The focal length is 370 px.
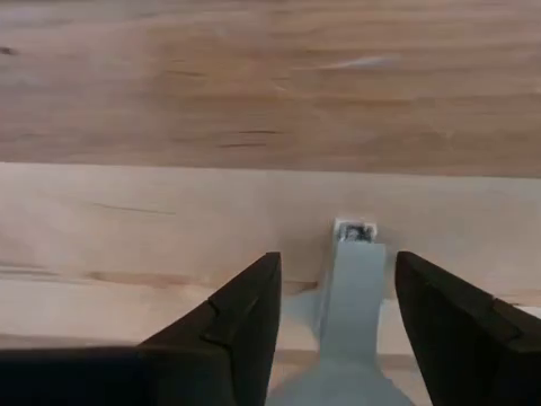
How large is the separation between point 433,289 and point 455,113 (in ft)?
0.14

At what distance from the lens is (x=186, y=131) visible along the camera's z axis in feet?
0.34

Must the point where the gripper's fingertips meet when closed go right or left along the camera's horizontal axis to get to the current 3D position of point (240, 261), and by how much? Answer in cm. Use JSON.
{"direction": "left", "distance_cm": 3.2}

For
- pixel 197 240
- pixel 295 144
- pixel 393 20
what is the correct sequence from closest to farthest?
pixel 393 20, pixel 295 144, pixel 197 240

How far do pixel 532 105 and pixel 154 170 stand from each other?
4.08 inches

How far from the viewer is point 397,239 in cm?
11.0

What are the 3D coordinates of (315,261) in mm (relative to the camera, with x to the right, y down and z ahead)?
(15, 19, 119)

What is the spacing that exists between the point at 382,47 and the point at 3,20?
0.09 meters

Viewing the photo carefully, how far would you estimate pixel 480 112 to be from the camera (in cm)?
8.4

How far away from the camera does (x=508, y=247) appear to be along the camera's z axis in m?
0.11

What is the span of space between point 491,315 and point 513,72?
0.179ft

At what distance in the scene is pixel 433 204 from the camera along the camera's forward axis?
10.4 centimetres

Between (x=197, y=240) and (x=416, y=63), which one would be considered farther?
(x=197, y=240)

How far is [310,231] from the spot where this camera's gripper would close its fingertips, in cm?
1.5

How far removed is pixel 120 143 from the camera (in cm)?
10.9

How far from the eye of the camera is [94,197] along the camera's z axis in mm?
124

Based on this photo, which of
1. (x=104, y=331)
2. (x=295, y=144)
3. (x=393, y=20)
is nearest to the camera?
(x=393, y=20)

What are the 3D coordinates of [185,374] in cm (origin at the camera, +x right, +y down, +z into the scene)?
(-1.0, 2.0, 4.3)

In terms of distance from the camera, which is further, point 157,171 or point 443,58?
point 157,171

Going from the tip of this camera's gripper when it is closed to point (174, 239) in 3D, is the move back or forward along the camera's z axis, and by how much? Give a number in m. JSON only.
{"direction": "forward", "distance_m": 0.023}

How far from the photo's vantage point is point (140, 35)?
87 mm

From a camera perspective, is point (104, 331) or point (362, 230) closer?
point (362, 230)

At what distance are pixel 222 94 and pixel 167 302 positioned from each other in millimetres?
92

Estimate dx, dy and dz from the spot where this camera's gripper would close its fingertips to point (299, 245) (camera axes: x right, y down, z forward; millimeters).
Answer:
(-13, -5, 11)

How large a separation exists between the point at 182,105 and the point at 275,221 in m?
0.04

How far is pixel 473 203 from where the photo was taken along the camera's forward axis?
0.10m

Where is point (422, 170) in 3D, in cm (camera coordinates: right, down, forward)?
(4.2, -0.9, 9.7)
